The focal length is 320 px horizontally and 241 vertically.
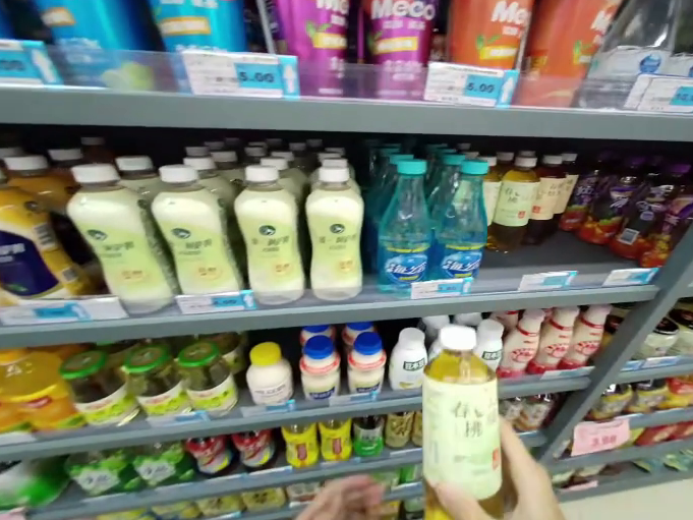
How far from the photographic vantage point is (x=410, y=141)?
1.740ft

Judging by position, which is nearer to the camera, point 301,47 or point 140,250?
point 301,47

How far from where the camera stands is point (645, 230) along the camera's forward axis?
47.4 cm

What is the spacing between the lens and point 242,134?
0.59 m

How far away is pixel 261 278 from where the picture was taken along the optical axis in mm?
394

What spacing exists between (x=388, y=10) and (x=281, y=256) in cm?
32.4

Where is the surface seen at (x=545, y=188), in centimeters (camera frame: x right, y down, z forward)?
(32.4, -15.3, 47.4)

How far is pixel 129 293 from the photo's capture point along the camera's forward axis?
0.40 m

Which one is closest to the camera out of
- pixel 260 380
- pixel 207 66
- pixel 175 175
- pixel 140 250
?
pixel 207 66

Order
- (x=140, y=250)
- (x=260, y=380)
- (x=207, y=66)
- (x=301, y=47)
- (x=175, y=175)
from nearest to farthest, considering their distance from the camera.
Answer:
(x=207, y=66) → (x=301, y=47) → (x=175, y=175) → (x=140, y=250) → (x=260, y=380)

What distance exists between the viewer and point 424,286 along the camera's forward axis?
1.339 ft

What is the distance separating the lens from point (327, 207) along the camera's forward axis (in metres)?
0.33

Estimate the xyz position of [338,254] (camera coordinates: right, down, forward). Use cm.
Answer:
(-0.7, -1.1, 37.1)

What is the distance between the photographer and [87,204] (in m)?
0.33

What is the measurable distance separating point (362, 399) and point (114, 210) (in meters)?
0.51

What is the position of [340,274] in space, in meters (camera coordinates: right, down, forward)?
(-0.005, 0.020, 0.393)

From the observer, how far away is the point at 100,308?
401mm

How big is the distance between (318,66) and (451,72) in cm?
11.9

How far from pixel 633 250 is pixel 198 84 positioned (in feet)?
2.19

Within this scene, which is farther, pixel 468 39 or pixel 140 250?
pixel 140 250

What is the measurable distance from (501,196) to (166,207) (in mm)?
439

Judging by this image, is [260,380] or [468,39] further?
[260,380]

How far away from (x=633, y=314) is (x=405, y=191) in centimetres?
48.7
